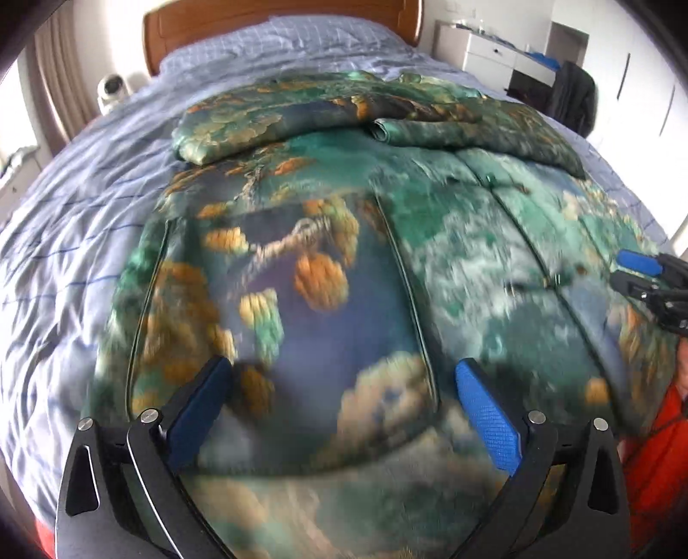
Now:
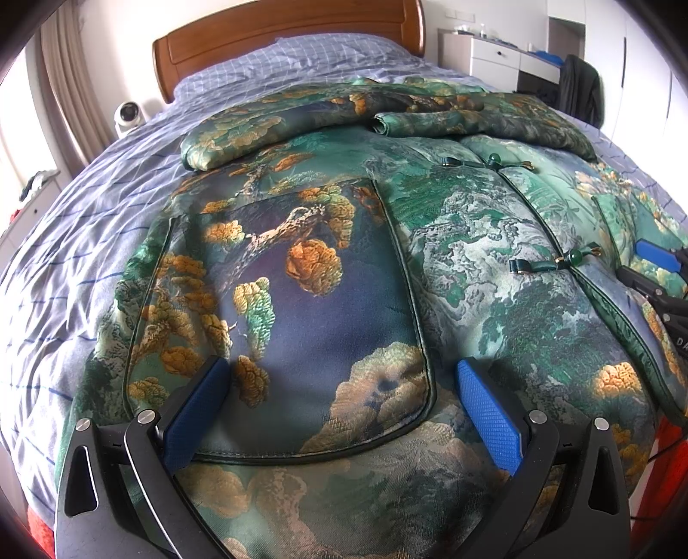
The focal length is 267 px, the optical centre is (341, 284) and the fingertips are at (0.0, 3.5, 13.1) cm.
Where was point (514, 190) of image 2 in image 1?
[507, 213]
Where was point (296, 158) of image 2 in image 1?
[297, 162]
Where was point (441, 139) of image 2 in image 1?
[439, 152]
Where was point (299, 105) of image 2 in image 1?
[299, 102]
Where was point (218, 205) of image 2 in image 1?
[216, 209]
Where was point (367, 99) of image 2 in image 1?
[369, 102]
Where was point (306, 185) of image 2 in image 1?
[309, 194]
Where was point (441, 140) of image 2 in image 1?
[439, 152]
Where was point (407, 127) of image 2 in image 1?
[408, 137]
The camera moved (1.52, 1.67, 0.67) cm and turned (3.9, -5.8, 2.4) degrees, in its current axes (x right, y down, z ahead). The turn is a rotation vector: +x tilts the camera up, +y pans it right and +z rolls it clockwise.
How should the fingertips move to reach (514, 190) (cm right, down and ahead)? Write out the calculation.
Match in image 1: (507, 213)
Lens distortion: too large to triangulate
Estimated depth ≈ 13.6 cm
Right of the camera ≈ 11.0 cm
Down from the camera ≈ -6.0 cm
Offset = (right, down, depth) - fingertips = (11.0, -6.0, 13.6) - (0.0, 3.5, 13.1) = (11.0, -9.5, 0.5) cm
If I closed now, would that point be between the fingertips? no
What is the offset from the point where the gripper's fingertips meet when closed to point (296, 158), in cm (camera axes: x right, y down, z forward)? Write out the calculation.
Match in image 1: (297, 162)
Lens distortion: too large to triangulate
Estimated depth ≈ 16.7 cm
Right of the camera ≈ -3.1 cm
Down from the camera ≈ -8.7 cm
Offset = (right, down, depth) - fingertips = (-3.1, -8.7, 16.7) - (0.0, 3.5, 13.1) = (-3.1, -12.2, 3.6) cm
If I closed now, would that point be between the fingertips? no
